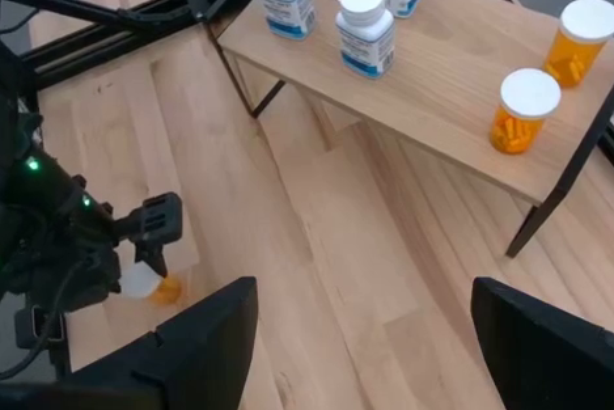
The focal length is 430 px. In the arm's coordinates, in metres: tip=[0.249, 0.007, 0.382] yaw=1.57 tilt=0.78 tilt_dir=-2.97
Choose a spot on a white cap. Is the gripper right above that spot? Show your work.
White cap: at (532, 93)
Where the gripper would land: (399, 377)
Gap right in the picture ≈ 0.119 m
Gap up in the picture ≈ 0.196 m
Picture right, in the arm's axes = (cos(yaw), sin(yaw)) = (cos(1.57), sin(1.57)) = (0.001, 1.000)
Picture up, in the arm's axes = (-sin(yaw), cos(yaw)) = (-1.000, 0.001)
Move = gap right * picture right + gap up * picture up = 0.119 * (0.001, 1.000) + 0.196 * (-1.000, 0.001) = (-0.196, 0.119) m
Target = tip + move = (0.249, 0.007) + (-0.196, 0.119) = (0.053, 0.126) m
Distance to move = sqrt((-0.196)^2 + 0.119^2) = 0.229 m
Lined up (within 0.02 m)? 0.229 >= 0.02, so no
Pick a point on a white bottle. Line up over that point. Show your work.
White bottle: at (363, 18)
Where the gripper would land: (399, 377)
Gap right in the picture ≈ -0.009 m
Gap up in the picture ≈ 0.284 m
Picture right, in the arm's axes = (cos(yaw), sin(yaw)) = (cos(1.57), sin(1.57)) = (0.001, 1.000)
Picture up, in the arm's axes = (-sin(yaw), cos(yaw)) = (-1.000, 0.001)
Move = gap right * picture right + gap up * picture up = -0.009 * (0.001, 1.000) + 0.284 * (-1.000, 0.001) = (-0.284, -0.009) m
Target = tip + move = (0.249, 0.007) + (-0.284, -0.009) = (-0.035, -0.002) m
Distance to move = sqrt((-0.284)^2 + (-0.009)^2) = 0.284 m
Lined up before moving (within 0.02 m)? 0.284 >= 0.02, so no
